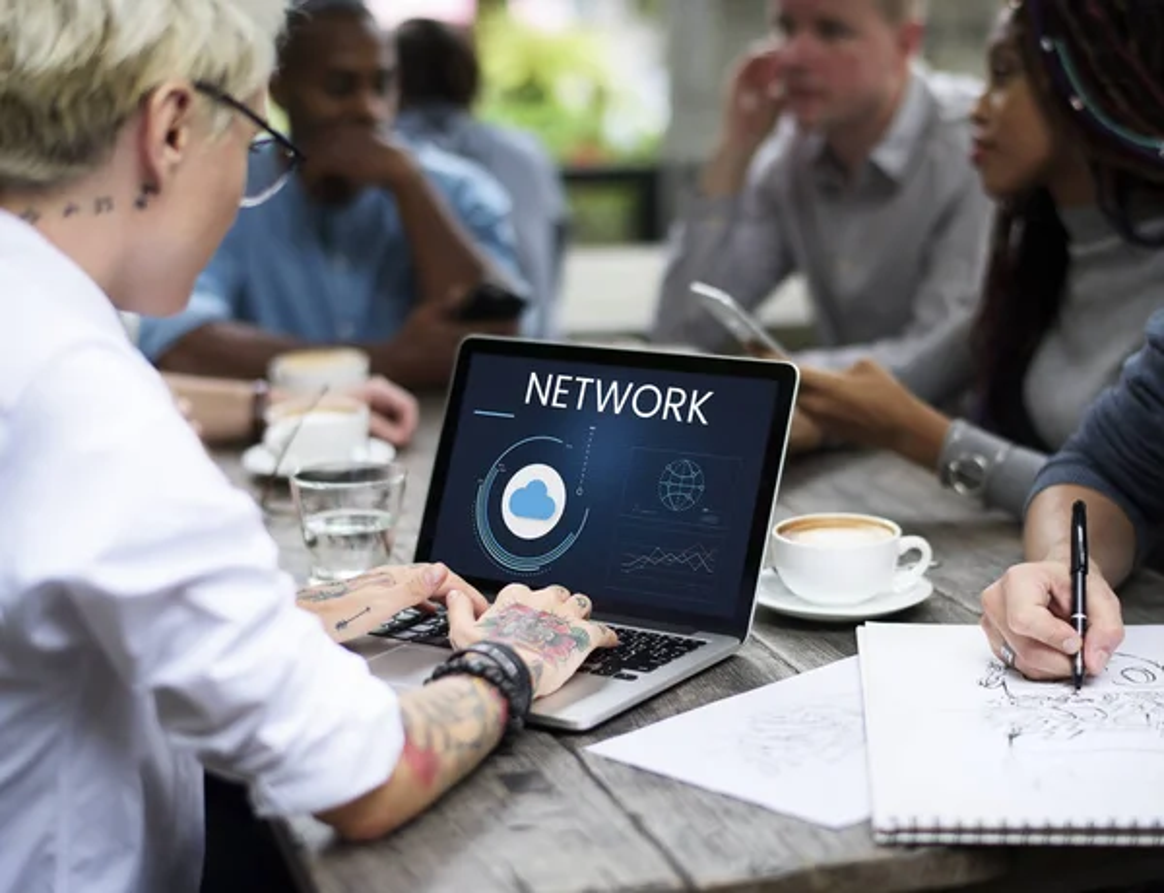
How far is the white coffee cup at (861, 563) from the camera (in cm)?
133.3
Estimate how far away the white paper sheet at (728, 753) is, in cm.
103.9
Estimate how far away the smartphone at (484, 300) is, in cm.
250.8
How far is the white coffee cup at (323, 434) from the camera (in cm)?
192.0
